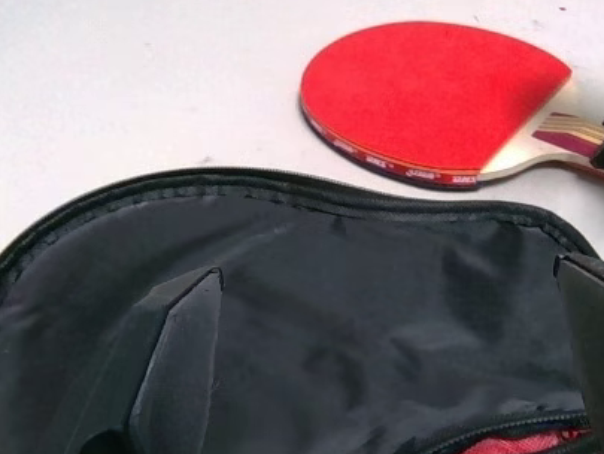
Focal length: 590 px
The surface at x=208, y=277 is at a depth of 11.8 centimetres.
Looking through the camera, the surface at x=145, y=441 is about 8.3 centimetres away.
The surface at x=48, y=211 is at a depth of 31.9 centimetres.
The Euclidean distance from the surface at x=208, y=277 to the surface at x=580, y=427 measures 16.1 centimetres.
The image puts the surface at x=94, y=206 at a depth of 29.9 centimetres.
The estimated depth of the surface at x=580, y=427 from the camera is 20.4 centimetres.
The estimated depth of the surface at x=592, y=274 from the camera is 10.6 centimetres.
